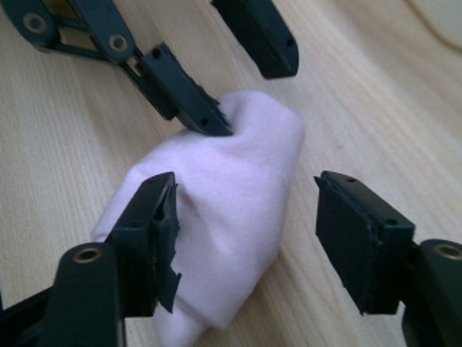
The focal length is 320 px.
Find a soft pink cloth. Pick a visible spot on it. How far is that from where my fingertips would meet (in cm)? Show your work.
Where the fingertips would meet: pixel (245, 191), depth ≈ 11.2 cm
Soft pink cloth: pixel (234, 169), depth ≈ 9.9 cm
Forward = object depth - fingertip depth = 9.9 - 11.2 = -1.3 cm
Right of the fingertips ≈ -0.4 cm
Down from the fingertips ≈ -0.8 cm
Distance = √(forward² + right² + down²) = √((-1.3)² + (-0.4)² + (-0.8)²) = 1.6 cm
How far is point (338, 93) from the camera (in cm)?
15.9
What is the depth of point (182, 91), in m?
0.106
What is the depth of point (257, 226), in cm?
8.8
